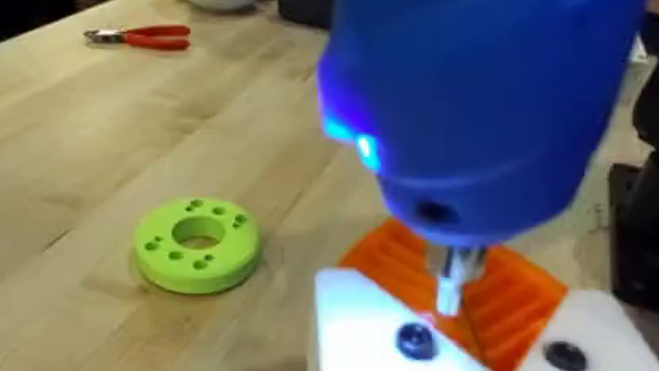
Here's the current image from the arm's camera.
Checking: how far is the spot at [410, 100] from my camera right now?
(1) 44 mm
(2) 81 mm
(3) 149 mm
2
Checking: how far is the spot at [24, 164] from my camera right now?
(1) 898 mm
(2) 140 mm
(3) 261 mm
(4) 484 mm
4
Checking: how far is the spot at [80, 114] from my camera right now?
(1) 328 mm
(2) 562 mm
2
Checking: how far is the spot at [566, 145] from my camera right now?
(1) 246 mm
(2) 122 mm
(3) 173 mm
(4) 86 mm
4
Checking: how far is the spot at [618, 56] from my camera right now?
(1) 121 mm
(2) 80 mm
2
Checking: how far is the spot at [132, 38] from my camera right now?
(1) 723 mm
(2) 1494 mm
1
